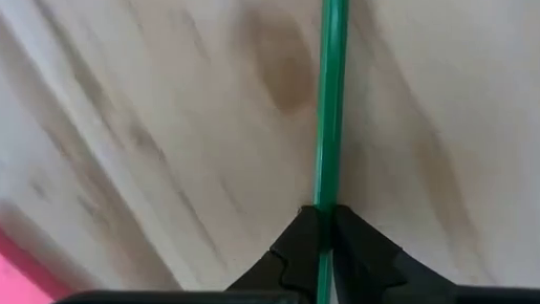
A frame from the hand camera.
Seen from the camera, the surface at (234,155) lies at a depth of 0.11 m.
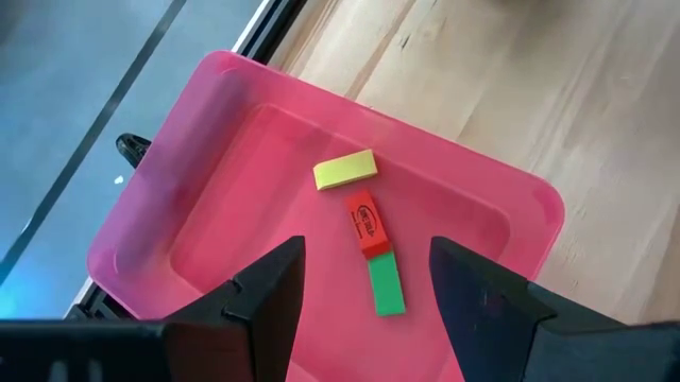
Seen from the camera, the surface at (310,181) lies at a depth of 0.28 m.
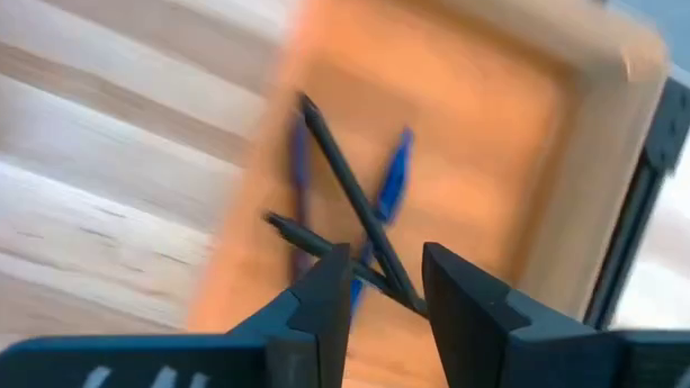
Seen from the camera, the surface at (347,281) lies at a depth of 0.08 m.
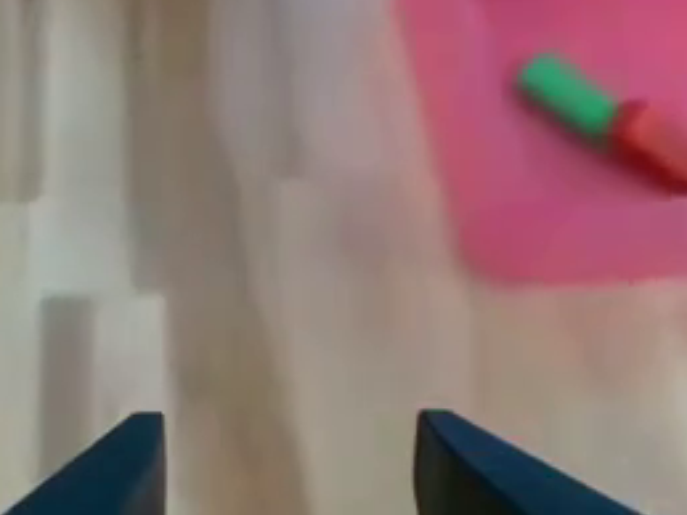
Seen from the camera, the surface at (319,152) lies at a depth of 0.34 m.
